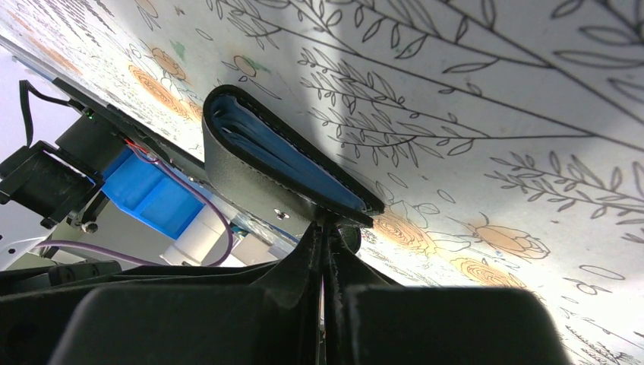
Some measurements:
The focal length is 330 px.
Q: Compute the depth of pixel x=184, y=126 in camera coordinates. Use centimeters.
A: Seen from the camera, pixel x=184, y=126 lies at a depth of 21.8 cm.
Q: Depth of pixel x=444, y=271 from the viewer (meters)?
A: Pixel x=444, y=271 sits 0.151 m from the camera.
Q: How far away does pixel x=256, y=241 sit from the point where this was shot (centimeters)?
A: Pixel x=256, y=241 has a depth from the camera of 71.0 cm.
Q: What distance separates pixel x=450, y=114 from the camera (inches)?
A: The depth of pixel x=450, y=114 is 2.5 in.
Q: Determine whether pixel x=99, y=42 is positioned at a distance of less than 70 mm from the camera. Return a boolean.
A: false
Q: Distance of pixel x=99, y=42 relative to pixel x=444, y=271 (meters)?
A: Pixel x=99, y=42 lies at a distance from pixel x=444, y=271 of about 0.210 m.
